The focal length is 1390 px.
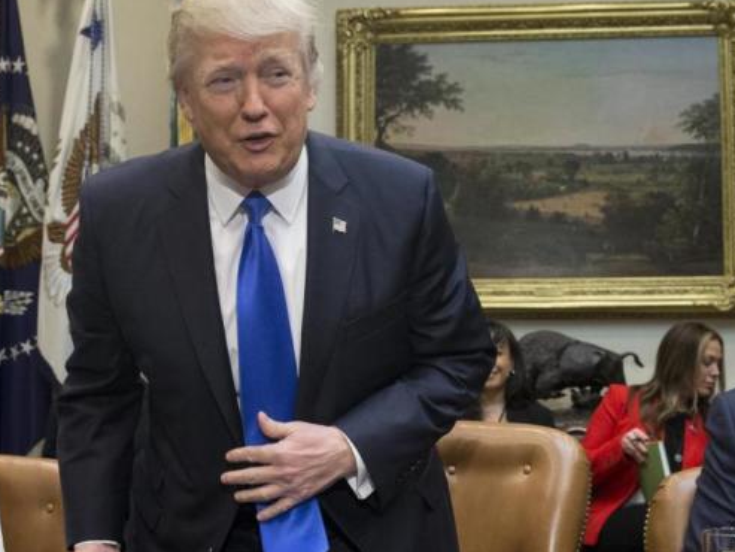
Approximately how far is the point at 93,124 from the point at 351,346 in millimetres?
4218

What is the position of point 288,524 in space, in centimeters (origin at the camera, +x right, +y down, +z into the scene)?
(-12, 38, 212)

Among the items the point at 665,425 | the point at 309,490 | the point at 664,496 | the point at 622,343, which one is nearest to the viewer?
the point at 309,490

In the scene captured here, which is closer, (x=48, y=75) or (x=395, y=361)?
(x=395, y=361)

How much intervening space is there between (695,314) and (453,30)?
1714 mm

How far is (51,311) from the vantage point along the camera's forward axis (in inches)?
237

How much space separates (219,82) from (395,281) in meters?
0.43

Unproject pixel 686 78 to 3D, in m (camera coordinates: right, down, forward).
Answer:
(1.45, -0.89, 6.34)

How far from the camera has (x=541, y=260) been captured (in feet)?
21.0

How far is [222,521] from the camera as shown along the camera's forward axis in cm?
216

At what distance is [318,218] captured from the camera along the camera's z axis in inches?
89.4

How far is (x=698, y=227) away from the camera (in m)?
6.30

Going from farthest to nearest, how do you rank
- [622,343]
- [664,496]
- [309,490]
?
[622,343]
[664,496]
[309,490]

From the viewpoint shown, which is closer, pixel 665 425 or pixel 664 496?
pixel 664 496

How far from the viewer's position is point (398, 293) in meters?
2.29

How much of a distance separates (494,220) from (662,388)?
4.40 feet

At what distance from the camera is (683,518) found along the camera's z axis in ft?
8.82

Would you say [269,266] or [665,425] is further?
[665,425]

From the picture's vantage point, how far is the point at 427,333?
233 cm

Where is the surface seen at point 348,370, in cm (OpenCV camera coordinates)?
(-3, 15, 222)

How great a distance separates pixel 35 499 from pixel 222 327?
3.67 ft

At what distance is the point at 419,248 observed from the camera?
7.64 feet

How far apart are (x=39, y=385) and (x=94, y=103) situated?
127cm
